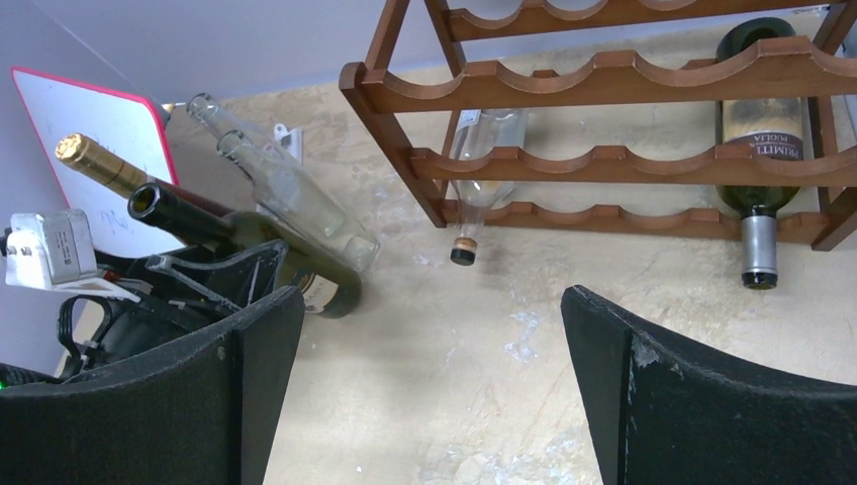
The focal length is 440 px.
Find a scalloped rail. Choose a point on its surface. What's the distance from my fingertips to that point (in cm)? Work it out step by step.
Where the fingertips would meet: pixel (431, 294), depth ≈ 15.0 cm
Scalloped rail: pixel (780, 70), depth ≈ 26.7 cm
Ahead = object depth − fingertip depth = 26.7 − 15.0 = 11.7 cm
Right of the fingertips ≈ 21.3 cm
Down from the fingertips ≈ -12.6 cm
Total distance = √(ahead² + right² + down²) = √(11.7² + 21.3² + (-12.6)²) = 27.4 cm
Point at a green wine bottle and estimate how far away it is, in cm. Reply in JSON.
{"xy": [760, 123], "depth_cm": 42.8}
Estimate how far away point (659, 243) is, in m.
0.494
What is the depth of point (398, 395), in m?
0.519
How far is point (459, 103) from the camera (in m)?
0.360
